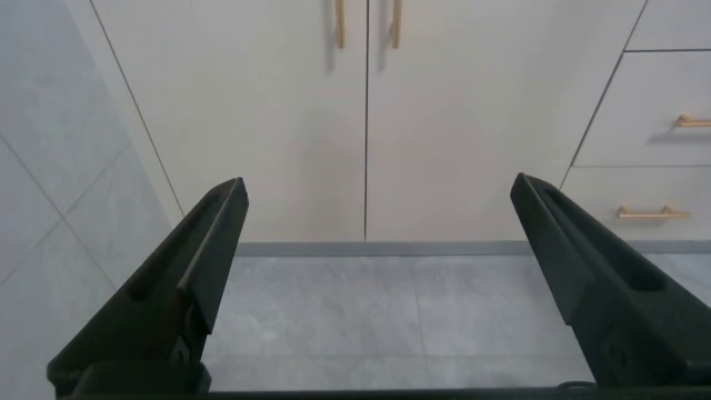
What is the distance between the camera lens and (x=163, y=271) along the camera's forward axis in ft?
0.275

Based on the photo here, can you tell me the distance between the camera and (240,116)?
633mm

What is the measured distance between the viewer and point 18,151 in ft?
1.414

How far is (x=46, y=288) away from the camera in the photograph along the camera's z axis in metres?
0.466

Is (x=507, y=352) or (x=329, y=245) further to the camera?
(x=329, y=245)

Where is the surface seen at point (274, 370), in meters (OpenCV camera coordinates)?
(-0.164, 0.354, 0.748)

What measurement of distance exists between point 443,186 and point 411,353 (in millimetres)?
371

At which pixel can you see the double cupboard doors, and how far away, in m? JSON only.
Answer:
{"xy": [368, 112], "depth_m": 0.635}

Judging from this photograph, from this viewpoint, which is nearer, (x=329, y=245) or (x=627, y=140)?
(x=627, y=140)

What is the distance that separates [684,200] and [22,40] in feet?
4.013

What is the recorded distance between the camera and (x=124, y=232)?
635 mm

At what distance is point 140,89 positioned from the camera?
1.947 ft

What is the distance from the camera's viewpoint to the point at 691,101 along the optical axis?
0.635m

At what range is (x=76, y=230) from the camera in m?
0.519

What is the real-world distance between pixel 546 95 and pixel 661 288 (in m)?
0.634

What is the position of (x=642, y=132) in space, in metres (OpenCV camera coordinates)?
(0.547, -0.129, 0.672)

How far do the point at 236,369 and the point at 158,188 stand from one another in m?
0.407

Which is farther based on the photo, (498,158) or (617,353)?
(498,158)
